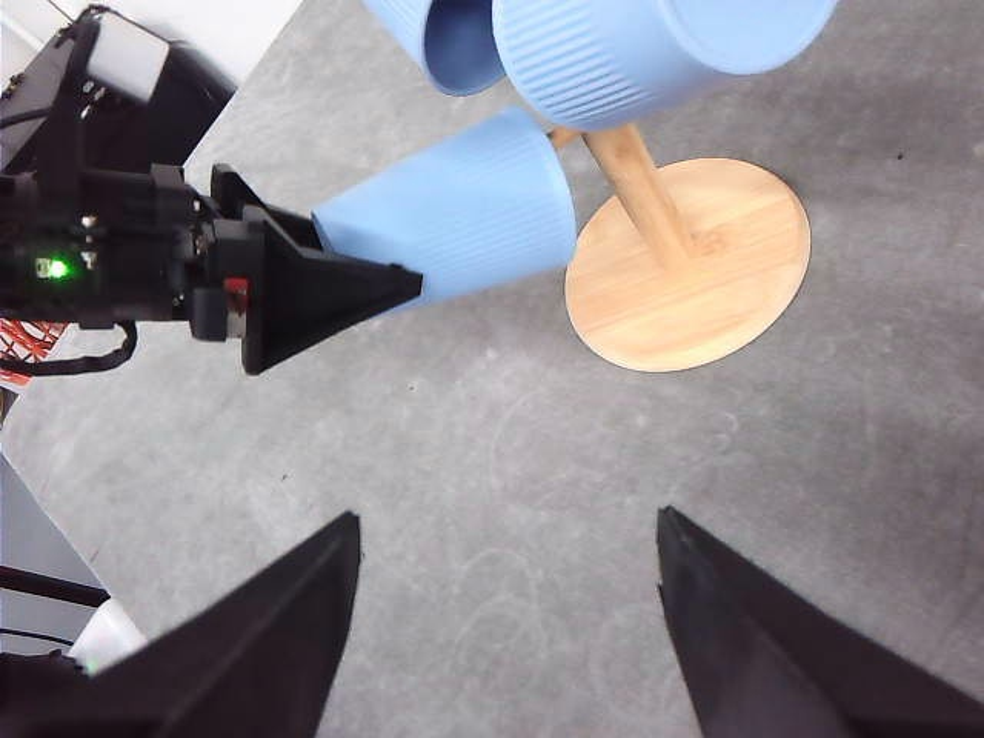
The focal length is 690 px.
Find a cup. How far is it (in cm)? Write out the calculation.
Pixel: (595, 65)
Opposite edges: (505, 65), (780, 65)
Span in the image = 780 - 505 = 275 px
Real span ≈ 9.7 cm
Depth = focal length · real span / span in the image = 690 · 9.7 / 275 = 24.3 cm
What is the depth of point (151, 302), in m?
0.288
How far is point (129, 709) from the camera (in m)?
0.068
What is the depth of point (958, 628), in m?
0.286
